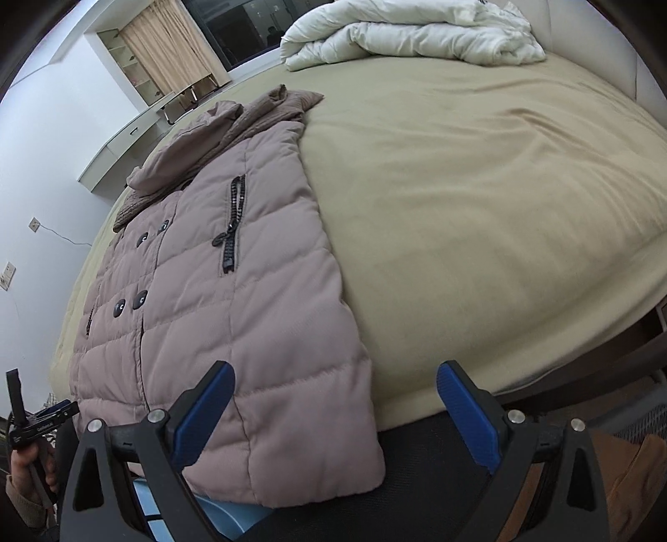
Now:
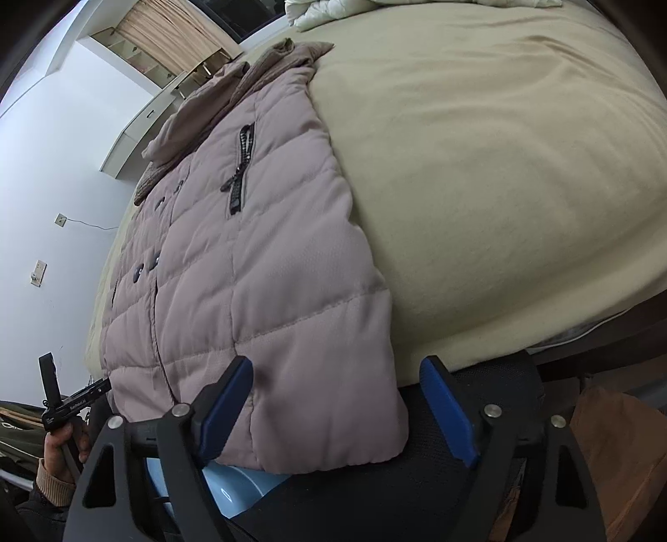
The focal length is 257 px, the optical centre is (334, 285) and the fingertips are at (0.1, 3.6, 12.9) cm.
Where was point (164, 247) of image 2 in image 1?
[151, 290]
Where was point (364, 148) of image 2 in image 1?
[352, 227]
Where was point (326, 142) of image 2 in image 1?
[317, 215]
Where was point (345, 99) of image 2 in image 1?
[335, 168]
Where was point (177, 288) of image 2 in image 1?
[168, 335]
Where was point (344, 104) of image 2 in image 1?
[334, 173]
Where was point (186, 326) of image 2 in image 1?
[180, 375]
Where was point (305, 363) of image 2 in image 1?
[302, 417]
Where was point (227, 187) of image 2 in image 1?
[219, 243]
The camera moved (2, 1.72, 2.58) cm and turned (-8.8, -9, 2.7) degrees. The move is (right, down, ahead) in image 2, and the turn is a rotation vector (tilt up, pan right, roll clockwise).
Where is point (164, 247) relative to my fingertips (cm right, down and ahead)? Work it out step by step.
Match in image 1: (151, 290)
Lens distortion: too large to triangulate
Depth: about 22.6 cm
Right of the camera: about -18.0 cm
Down from the camera: about -3.9 cm
Offset = (right, down, depth) - fingertips = (-18.0, -3.9, 22.6) - (0.1, 3.6, 12.9) = (-18.1, -7.5, 9.7) cm
Would the fingertips close on that exact spot? no
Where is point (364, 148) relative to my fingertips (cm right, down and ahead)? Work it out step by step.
Match in image 1: (352, 227)
Lens distortion: too large to triangulate
Depth: about 15.0 cm
Right of the camera: about 1.9 cm
Down from the camera: about -8.9 cm
Offset = (right, down, depth) - fingertips = (1.9, -8.9, 15.0) - (0.1, 3.6, 12.9) = (1.8, -12.5, 2.1) cm
Would the fingertips close on that exact spot? no
